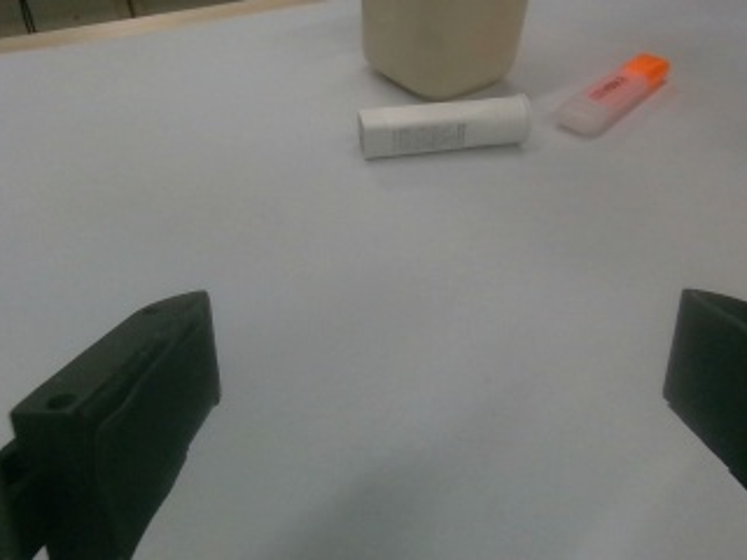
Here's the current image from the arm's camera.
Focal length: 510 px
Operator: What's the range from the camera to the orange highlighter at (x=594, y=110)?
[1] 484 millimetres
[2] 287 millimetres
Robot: [2] 287 millimetres
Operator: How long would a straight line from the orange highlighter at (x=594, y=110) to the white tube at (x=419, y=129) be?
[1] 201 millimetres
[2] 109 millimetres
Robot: [2] 109 millimetres
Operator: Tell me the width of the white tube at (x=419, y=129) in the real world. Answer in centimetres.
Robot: 2.2 centimetres.
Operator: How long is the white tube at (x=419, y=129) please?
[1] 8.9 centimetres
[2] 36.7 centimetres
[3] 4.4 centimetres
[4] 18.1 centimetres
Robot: [1] 8.9 centimetres
